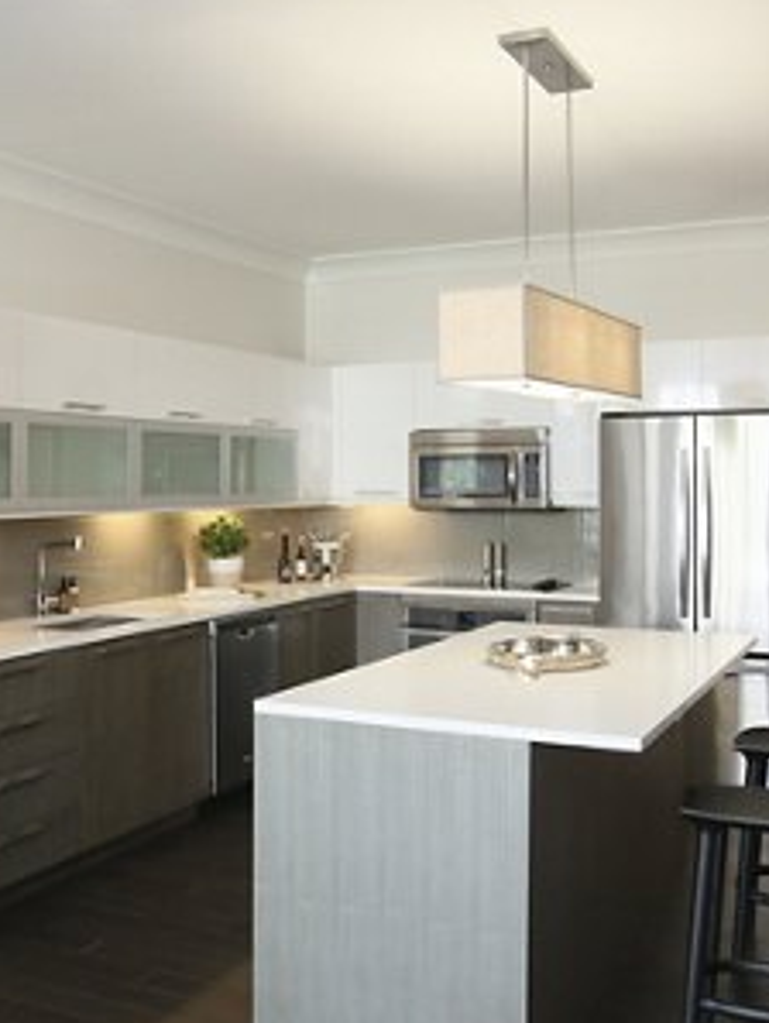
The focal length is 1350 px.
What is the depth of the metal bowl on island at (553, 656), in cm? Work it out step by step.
Edges: (486, 654), (606, 654)
Actual size ~ 37.1 cm
Size in pixels = 606 - 486 = 120 px
Distance from the camera = focal length * actual size / size in pixels = 1350 * 37.1 / 120 = 417.4 cm
